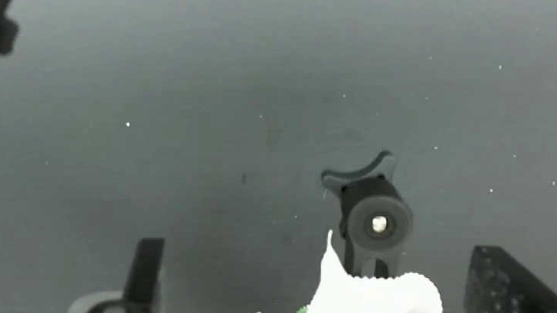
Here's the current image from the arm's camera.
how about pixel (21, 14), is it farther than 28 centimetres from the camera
Yes.
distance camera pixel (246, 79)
44.1 centimetres.
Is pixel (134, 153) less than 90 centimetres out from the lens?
Yes.
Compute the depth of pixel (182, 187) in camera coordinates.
46.2 centimetres.
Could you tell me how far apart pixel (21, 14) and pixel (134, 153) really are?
13.7 centimetres.
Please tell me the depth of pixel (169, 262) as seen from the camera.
47.8 centimetres.
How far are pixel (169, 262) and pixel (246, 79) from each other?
17.1 centimetres.
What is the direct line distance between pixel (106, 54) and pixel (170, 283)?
20.2 centimetres.
